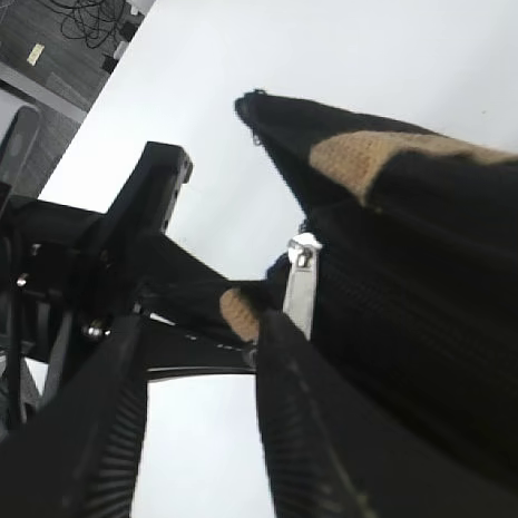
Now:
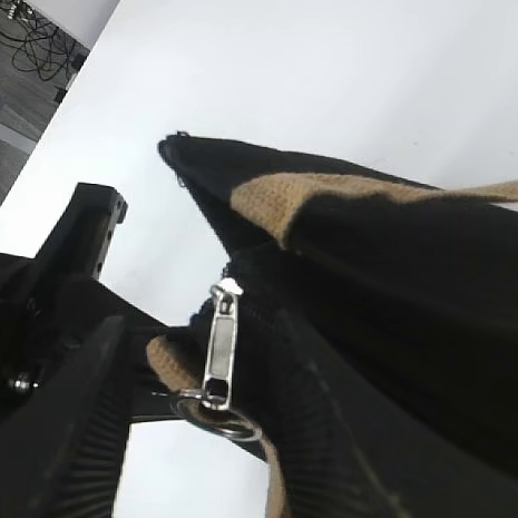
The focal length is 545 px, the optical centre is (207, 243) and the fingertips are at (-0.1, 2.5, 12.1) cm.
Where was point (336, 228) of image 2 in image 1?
[420, 186]
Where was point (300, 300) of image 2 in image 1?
[379, 255]
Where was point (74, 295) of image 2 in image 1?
[144, 249]
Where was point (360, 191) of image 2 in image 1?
[445, 149]
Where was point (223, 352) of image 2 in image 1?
[301, 304]
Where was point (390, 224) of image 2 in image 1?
[475, 183]
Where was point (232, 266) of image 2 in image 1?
[310, 222]
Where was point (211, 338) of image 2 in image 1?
[288, 290]
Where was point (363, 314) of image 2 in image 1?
[443, 271]
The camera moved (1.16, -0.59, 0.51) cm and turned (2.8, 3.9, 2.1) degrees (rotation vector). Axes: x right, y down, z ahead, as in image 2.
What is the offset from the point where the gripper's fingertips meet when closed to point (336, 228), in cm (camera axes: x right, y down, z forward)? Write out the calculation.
Same point in image 1: (420, 186)
Lens distortion: small
Corrected for the turn = (420, 186) rotated by (-2.8, -3.9, -2.1) degrees = (376, 207)
Shift in x = 376 − 336 = 40 px
Pixels from centre = 376 − 207 = 169 px
Depth = (focal length × move right − pixels from centre × move ahead) / shift = (545 × 1.16 − 169 × 0.51) / 40 = (632.2 − 86.19) / 40 = 546.01 / 40 = 13.7 cm
Right of the camera = (x − centre x) × depth / focal length = (336 − 207) × 13.7 / 545 = 3.2 cm
Down from the camera = (y − centre y) × depth / focal length = (228 − 243) × 13.7 / 545 = -0.4 cm
Offset = (right, down, depth) − fingertips = (3.2, -0.4, 13.7) − (-0.1, 2.5, 12.1) = (3.3, -2.9, 1.6) cm
Between the fingers? no
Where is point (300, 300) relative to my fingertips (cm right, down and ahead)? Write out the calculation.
Same point in image 1: (379, 255)
Lens distortion: small
Corrected for the turn = (379, 255) rotated by (-2.8, -3.9, -2.1) degrees = (340, 276)
Shift in x = 340 − 300 = 40 px
Pixels from centre = 340 − 207 = 133 px
Depth = (focal length × move right − pixels from centre × move ahead) / shift = (545 × 1.16 − 133 × 0.51) / 40 = (632.2 − 67.83) / 40 = 564.37 / 40 = 14.1 cm
Right of the camera = (x − centre x) × depth / focal length = (300 − 207) × 14.1 / 545 = 2.4 cm
Down from the camera = (y − centre y) × depth / focal length = (300 − 243) × 14.1 / 545 = 1.5 cm
Offset = (right, down, depth) − fingertips = (2.4, 1.5, 14.1) − (-0.1, 2.5, 12.1) = (2.5, -1.0, 2.0) cm
Between the fingers? no
